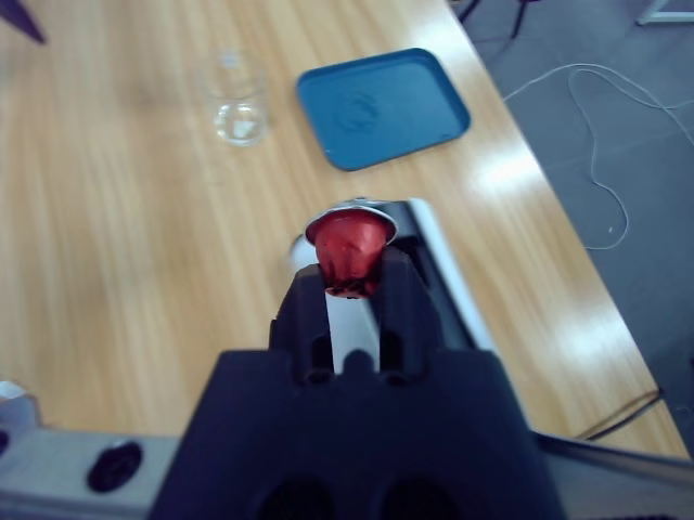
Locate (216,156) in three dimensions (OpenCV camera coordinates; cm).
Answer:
(-18.0, -15.4, 41.6)

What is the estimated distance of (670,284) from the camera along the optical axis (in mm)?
1391

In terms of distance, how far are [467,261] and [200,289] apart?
0.338m

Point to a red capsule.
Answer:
(349, 250)

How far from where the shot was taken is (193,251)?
0.379m

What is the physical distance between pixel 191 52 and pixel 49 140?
8.62 inches

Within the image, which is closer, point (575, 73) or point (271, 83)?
point (271, 83)

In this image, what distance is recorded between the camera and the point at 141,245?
37.1 centimetres

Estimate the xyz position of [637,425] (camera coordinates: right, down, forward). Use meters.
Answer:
(0.367, 0.196, 0.410)

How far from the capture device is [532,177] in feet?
1.620

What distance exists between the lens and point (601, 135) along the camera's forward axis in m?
1.572

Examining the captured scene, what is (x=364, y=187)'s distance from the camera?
1.443ft

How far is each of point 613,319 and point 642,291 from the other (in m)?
1.258

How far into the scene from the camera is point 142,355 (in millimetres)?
340

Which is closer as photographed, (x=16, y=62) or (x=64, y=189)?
(x=64, y=189)

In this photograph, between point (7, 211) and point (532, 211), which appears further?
point (532, 211)

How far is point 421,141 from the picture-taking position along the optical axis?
1.552ft

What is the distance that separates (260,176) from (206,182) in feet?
0.219
